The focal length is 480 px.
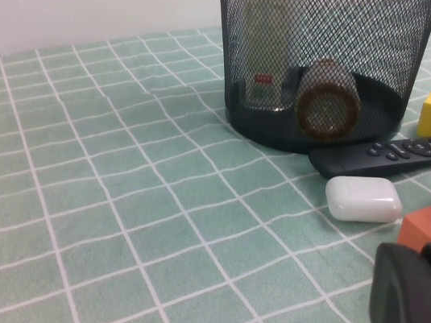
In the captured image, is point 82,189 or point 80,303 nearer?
point 80,303

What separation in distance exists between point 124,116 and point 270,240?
244 millimetres

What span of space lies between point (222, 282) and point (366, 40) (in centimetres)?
21.6

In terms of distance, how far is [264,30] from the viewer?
1.330 ft

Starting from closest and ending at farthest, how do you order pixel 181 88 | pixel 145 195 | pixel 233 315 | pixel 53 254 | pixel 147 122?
1. pixel 233 315
2. pixel 53 254
3. pixel 145 195
4. pixel 147 122
5. pixel 181 88

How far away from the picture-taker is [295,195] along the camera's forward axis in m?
0.392

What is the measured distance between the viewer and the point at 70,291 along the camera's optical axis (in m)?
0.315

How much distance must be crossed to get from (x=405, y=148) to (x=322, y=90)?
0.300 feet

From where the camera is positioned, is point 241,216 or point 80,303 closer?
point 80,303

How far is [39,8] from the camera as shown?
0.677 metres

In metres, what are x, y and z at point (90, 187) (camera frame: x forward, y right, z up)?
(0.410, -0.104, -0.022)

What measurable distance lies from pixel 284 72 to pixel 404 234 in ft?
0.552

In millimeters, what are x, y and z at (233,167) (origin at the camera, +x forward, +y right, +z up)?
(429, 16, -6)

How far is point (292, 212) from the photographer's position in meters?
0.374

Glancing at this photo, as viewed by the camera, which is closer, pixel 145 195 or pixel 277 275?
pixel 277 275

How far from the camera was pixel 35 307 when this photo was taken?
0.305 m

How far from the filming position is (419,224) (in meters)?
0.308

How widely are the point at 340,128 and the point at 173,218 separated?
0.543 feet

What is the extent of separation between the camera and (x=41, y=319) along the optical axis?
297 millimetres

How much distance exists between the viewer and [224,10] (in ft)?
1.453

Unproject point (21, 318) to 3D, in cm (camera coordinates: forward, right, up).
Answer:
(29.8, -11.7, -9.6)

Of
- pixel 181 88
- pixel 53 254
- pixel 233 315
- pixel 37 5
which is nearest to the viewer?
pixel 233 315

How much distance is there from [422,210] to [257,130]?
181 mm
